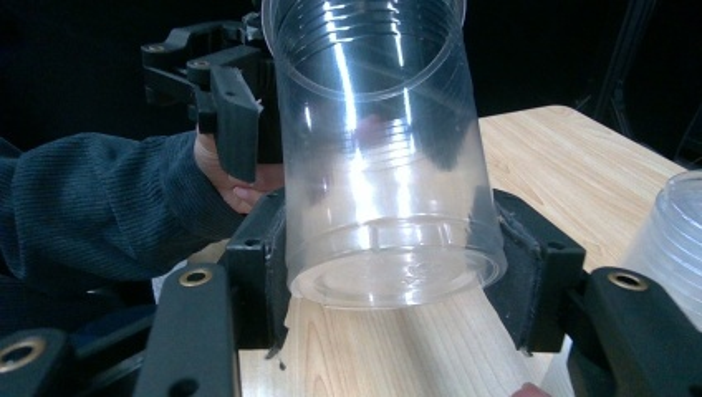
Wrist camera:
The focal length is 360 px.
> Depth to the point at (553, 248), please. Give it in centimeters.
7.2
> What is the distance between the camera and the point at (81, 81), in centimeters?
77.5
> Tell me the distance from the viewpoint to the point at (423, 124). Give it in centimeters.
7.6
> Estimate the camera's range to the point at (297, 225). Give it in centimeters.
8.0
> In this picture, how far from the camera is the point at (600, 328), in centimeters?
6.1
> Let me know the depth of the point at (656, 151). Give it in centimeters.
130.9
